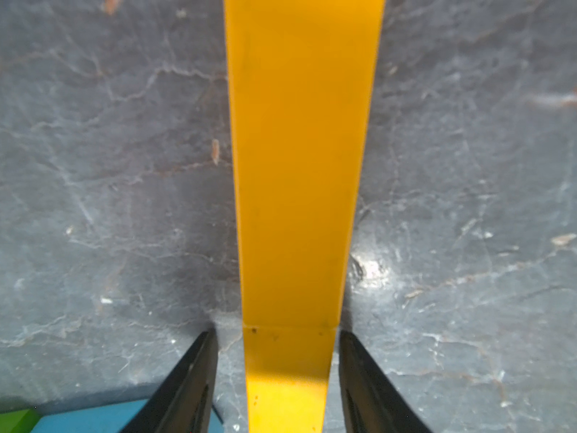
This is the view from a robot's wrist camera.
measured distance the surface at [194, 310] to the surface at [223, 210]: 1.6 inches
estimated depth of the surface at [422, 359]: 4.0 inches
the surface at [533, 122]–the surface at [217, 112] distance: 3.3 inches
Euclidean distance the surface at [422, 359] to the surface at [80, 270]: 5.3 inches
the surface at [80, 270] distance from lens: 3.2 inches
